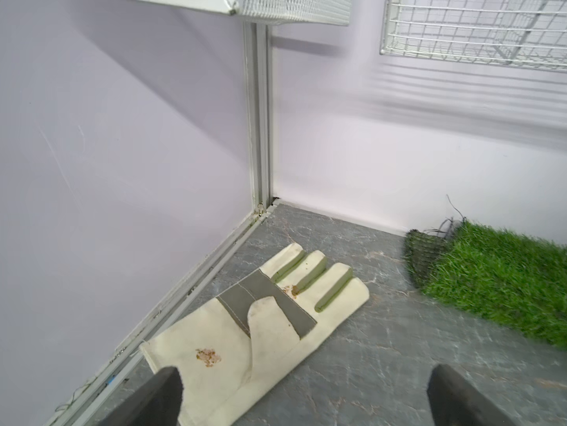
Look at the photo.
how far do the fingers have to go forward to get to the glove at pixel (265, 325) around 6.6 in
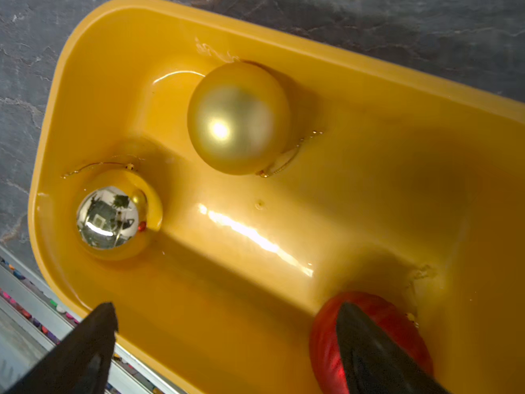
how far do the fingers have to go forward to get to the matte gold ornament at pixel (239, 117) around 2.8 in
